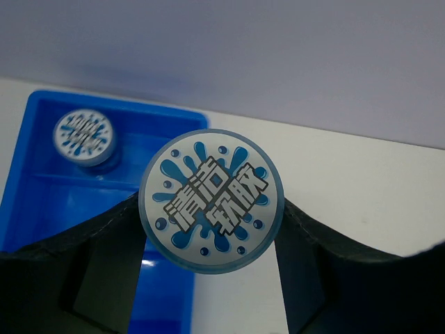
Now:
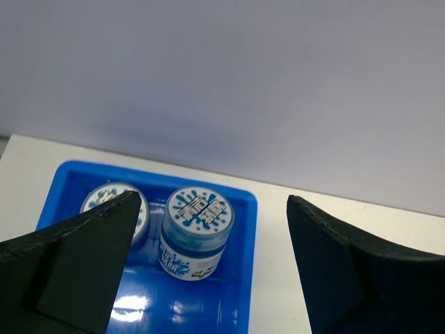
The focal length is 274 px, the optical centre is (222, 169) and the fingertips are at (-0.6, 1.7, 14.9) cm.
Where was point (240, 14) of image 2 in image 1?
out of view
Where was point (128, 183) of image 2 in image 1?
[95, 108]
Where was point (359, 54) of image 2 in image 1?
out of view
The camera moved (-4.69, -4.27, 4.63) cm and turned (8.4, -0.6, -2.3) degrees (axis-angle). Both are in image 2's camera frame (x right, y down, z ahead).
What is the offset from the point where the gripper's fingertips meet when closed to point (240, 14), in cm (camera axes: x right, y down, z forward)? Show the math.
In image 1: out of view, so can't triangulate
Depth by eye ≈ 17.0 cm
Right of the camera = (x - centre x) · depth / focal length = (240 - 222) · 17.0 / 274 = 1.1 cm
Down from the camera = (y - centre y) · depth / focal length = (14 - 169) · 17.0 / 274 = -9.6 cm
Offset = (right, down, depth) - fingertips = (1.1, -9.6, 17.0) - (-0.6, 1.7, 14.9) = (1.7, -11.3, 2.1) cm
If I closed now, would that point be between the fingertips? no
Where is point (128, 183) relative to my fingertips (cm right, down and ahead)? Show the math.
In image 1: (95, 108)
Lens distortion: small
Corrected for the turn = (95, 108) rotated by (-8.4, 0.6, 2.3) degrees = (103, 144)
Disparity in y = 144 - 183 = -39 px
Pixels from centre = 144 - 169 = -25 px
Depth = (focal length · move down - pixels from centre · move ahead) / disparity = (274 · (-4.27) - (-25) · 4.63) / (-39) = (-1169.98 - (-115.75)) / (-39) = -1054.23 / (-39) = 27.0 cm
Right of the camera = (x - centre x) · depth / focal length = (128 - 222) · 27.0 / 274 = -9.3 cm
Down from the camera = (y - centre y) · depth / focal length = (183 - 169) · 27.0 / 274 = 1.4 cm
Offset = (right, down, depth) - fingertips = (-9.3, 1.4, 27.0) - (-0.6, 1.7, 14.9) = (-8.7, -0.3, 12.1) cm
If I closed now, would that point be between the fingertips? no
